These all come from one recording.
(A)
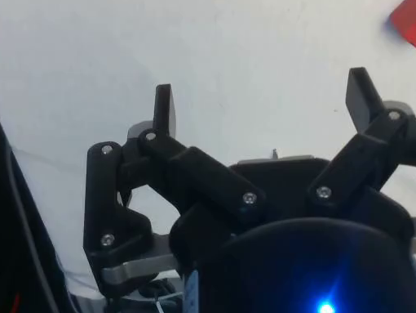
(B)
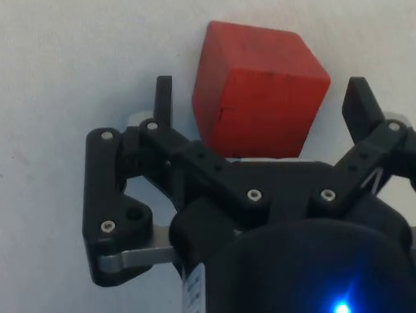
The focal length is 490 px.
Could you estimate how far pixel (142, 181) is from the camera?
30.2 centimeters
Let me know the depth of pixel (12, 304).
35.1 centimeters
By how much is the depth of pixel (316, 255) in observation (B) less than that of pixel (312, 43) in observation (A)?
48.5 centimeters
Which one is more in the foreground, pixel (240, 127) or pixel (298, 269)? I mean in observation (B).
pixel (298, 269)
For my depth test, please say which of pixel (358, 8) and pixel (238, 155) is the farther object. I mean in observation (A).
pixel (238, 155)
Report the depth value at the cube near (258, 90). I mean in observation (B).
21.4 centimeters
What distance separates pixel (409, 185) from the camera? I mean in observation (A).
75.7 centimeters
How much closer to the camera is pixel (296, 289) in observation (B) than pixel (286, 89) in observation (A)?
53.6 centimeters
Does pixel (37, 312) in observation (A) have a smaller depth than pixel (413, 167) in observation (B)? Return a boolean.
false
